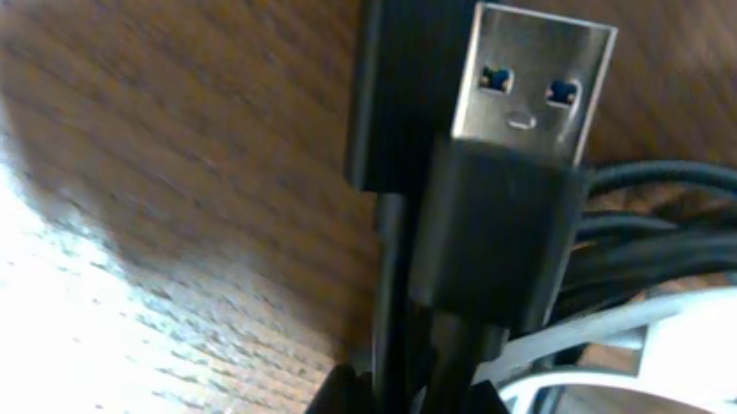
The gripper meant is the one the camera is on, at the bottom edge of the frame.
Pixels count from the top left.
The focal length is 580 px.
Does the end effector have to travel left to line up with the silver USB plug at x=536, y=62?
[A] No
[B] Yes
[A] No
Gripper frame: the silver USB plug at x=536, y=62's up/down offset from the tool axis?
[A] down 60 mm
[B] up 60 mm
[B] up 60 mm
